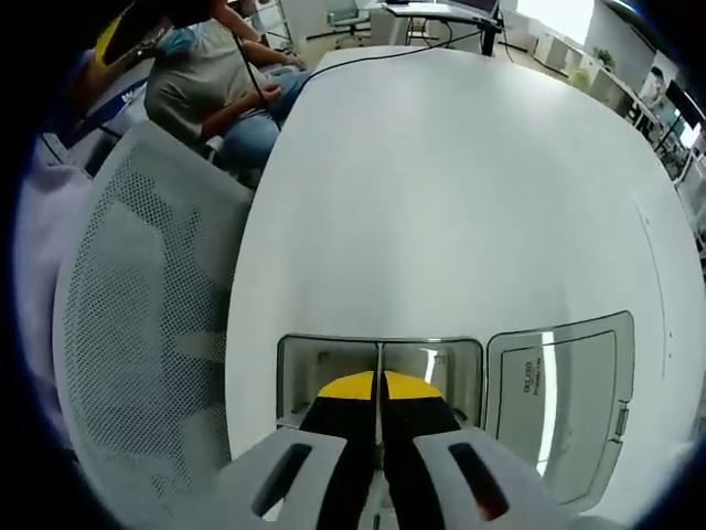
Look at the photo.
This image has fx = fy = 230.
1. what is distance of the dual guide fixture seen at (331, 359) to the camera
158 millimetres.
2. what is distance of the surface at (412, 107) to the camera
250 millimetres.
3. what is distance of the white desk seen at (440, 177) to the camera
206 millimetres.
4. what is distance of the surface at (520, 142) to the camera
221 millimetres.
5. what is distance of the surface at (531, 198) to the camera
192 millimetres.
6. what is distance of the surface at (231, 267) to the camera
206 millimetres.
